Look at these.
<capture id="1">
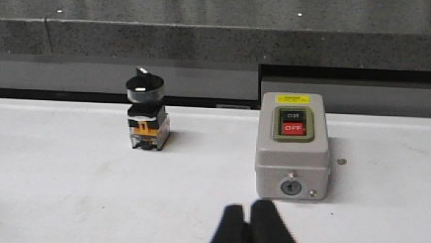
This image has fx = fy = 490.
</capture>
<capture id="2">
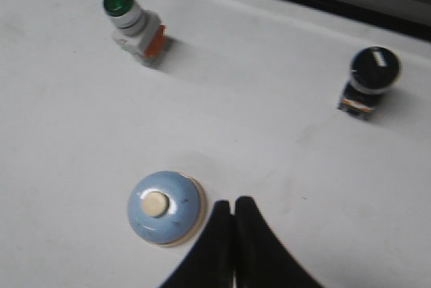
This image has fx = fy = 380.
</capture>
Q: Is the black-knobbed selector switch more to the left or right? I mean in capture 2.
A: right
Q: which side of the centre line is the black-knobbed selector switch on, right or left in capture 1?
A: left
